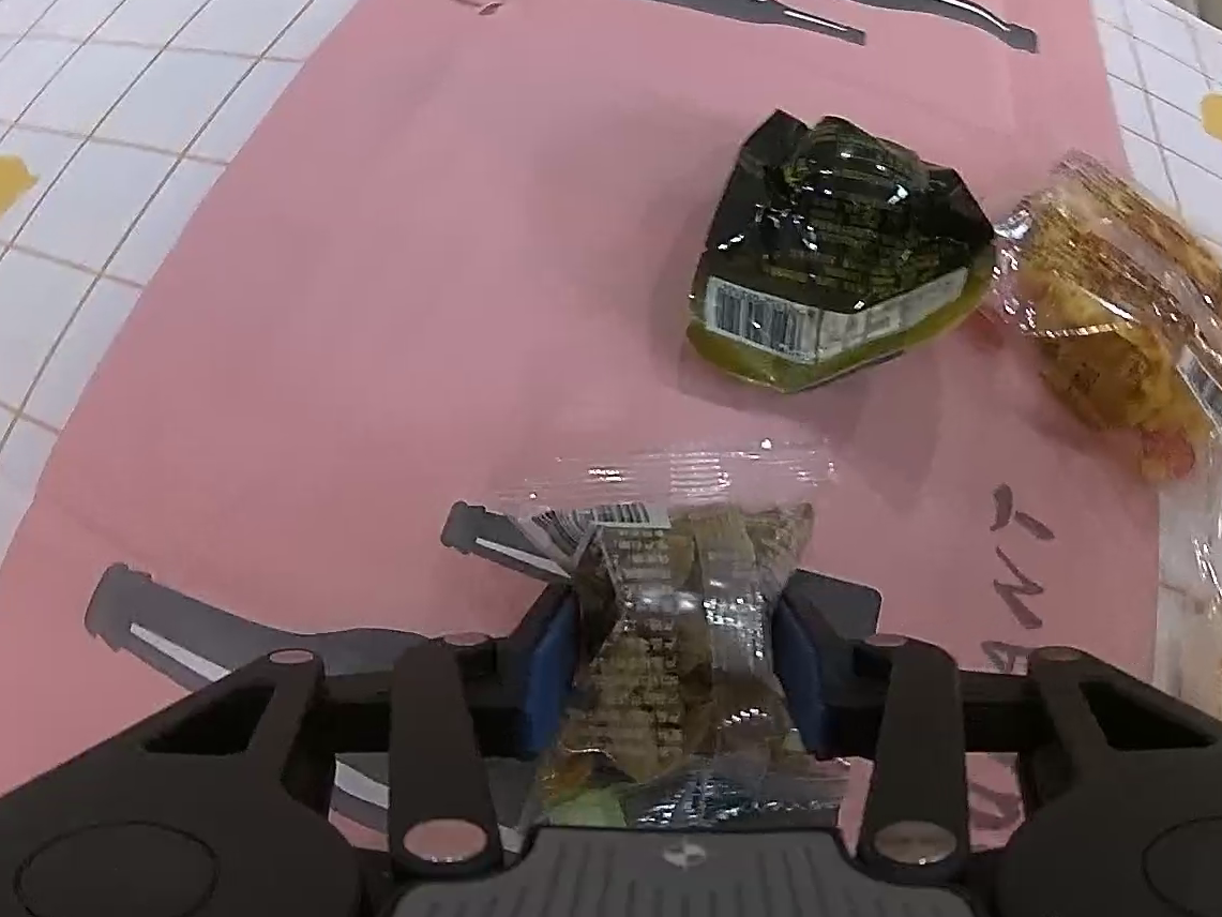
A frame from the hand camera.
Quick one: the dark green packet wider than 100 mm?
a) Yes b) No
b)
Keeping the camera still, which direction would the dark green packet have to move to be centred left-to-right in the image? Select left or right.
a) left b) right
a)
